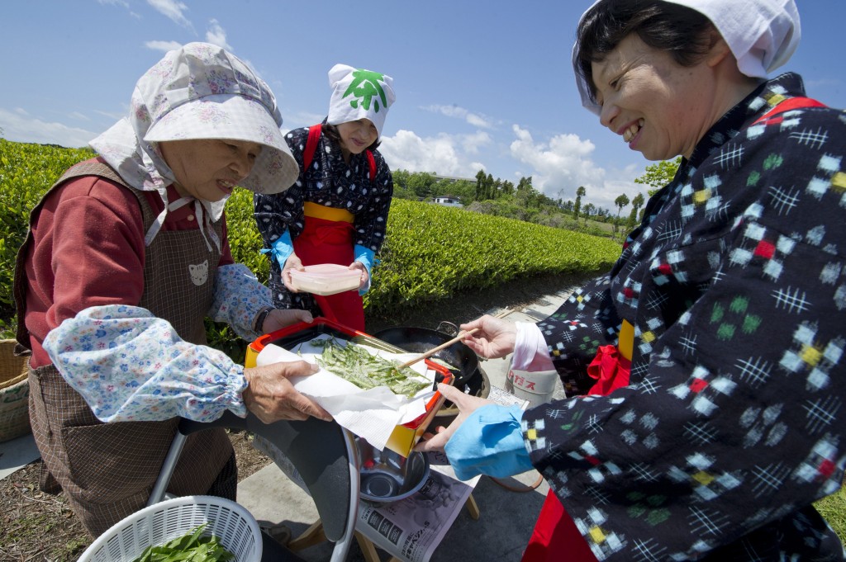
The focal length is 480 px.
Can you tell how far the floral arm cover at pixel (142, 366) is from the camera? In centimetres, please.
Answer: It's about 67.1 centimetres away.
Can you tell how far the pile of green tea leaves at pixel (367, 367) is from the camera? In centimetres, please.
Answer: It's about 91.9 centimetres away.
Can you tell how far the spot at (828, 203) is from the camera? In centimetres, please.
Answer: It's about 47.8 centimetres away.
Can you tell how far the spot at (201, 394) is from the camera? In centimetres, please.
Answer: It's about 68.6 centimetres away.
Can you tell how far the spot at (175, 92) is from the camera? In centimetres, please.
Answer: It's about 74.6 centimetres away.
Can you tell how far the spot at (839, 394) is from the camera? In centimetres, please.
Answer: It's about 47.4 centimetres away.
